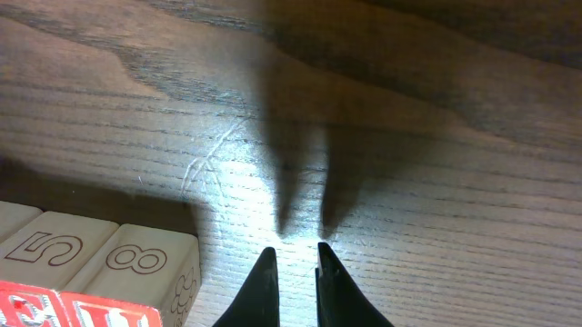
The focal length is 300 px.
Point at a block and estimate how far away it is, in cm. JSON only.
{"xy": [142, 271], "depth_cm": 9.4}
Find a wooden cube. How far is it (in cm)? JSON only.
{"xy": [16, 213], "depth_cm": 10.8}
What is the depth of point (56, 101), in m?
0.09
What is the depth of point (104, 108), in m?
0.09
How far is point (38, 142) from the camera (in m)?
0.10
